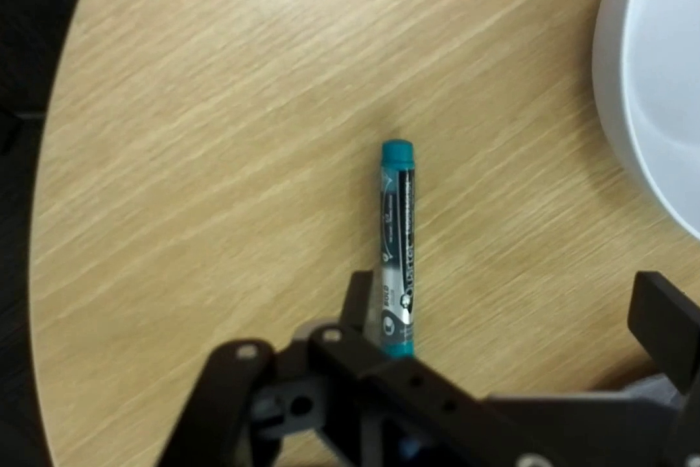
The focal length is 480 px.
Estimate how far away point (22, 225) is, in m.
0.884
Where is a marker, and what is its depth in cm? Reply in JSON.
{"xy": [398, 150], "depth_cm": 19.8}
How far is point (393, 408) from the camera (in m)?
0.086
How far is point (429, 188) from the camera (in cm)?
22.3
